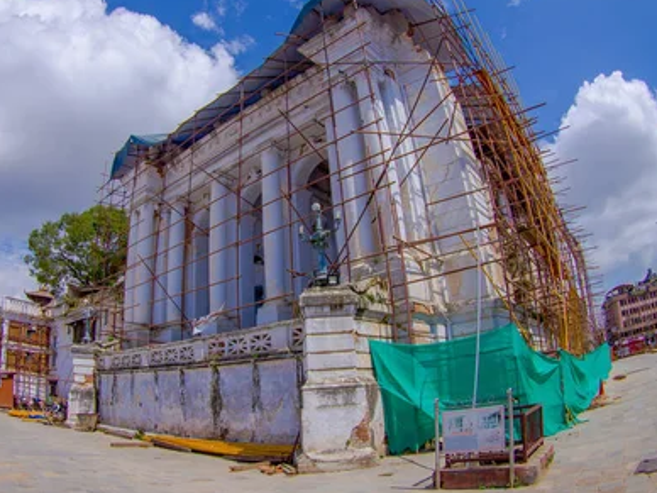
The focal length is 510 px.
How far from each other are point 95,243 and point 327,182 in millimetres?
21098

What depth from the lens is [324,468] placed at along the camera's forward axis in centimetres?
1030

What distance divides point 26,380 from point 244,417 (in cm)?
2953

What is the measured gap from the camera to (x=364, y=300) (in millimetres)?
12414

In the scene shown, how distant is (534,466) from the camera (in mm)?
7495

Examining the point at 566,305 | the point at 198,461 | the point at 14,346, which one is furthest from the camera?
the point at 14,346

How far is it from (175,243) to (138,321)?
4.22 metres

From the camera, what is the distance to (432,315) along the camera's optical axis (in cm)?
1570

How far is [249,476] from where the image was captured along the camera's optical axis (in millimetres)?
10193

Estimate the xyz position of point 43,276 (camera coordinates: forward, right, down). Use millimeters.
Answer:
(35804, -21165, 2257)

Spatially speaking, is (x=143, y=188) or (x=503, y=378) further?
(x=143, y=188)

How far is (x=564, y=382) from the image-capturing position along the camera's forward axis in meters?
14.2

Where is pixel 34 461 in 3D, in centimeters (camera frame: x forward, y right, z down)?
(992, -599, 439)

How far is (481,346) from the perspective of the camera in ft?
37.5

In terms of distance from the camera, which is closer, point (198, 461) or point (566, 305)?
point (198, 461)

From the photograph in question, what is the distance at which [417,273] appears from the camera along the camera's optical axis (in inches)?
618

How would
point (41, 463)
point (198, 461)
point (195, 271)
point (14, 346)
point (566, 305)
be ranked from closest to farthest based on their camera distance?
point (41, 463) < point (198, 461) < point (566, 305) < point (195, 271) < point (14, 346)

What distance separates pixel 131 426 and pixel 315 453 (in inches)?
387

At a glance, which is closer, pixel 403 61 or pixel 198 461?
pixel 198 461

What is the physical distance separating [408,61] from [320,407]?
12954 mm

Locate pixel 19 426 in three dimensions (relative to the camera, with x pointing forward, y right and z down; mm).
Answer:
(18817, -12014, 6983)

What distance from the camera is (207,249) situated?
25142mm

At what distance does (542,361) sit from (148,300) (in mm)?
18153
